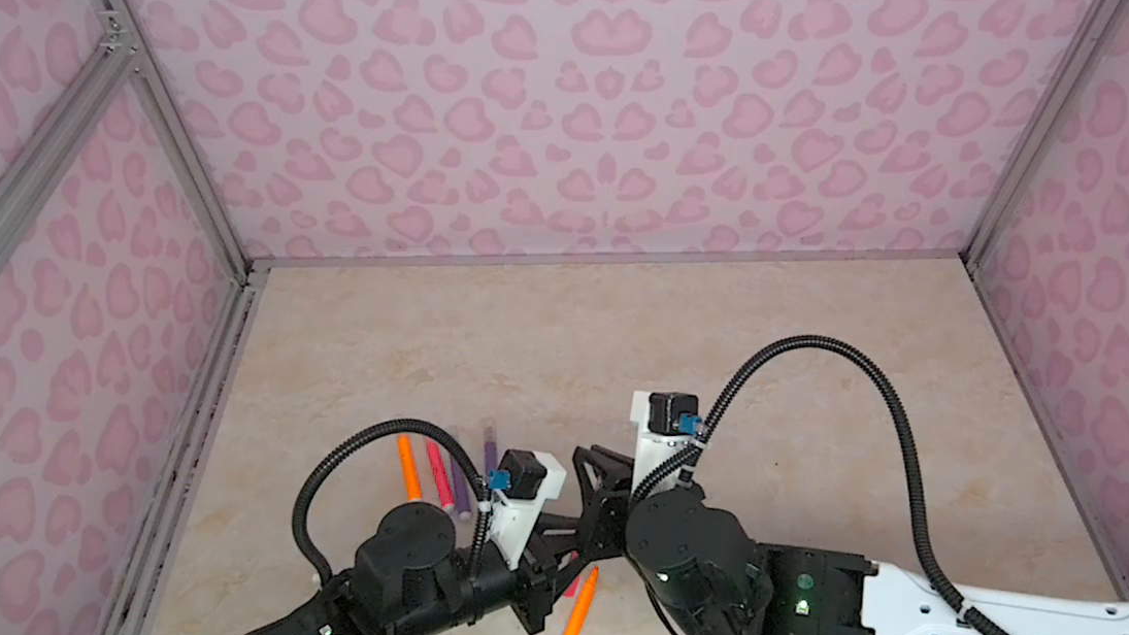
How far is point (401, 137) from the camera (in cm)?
109.7
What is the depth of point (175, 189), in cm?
110.0
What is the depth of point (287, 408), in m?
1.061
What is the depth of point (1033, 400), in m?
1.105
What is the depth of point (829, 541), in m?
0.936
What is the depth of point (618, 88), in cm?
104.3
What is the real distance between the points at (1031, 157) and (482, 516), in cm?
96.4
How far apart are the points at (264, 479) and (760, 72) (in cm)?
84.1
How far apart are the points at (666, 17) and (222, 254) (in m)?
0.762
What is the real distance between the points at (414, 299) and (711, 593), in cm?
79.5
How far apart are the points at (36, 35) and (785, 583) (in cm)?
90.4
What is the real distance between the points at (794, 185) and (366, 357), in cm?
68.7
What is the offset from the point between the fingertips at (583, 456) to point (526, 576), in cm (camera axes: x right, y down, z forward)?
-4.7, 8.1, -8.5
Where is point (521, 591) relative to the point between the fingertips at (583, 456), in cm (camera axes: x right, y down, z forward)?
-5.2, 9.9, -6.6
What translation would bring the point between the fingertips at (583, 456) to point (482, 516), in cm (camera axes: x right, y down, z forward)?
-8.0, 2.9, -10.4
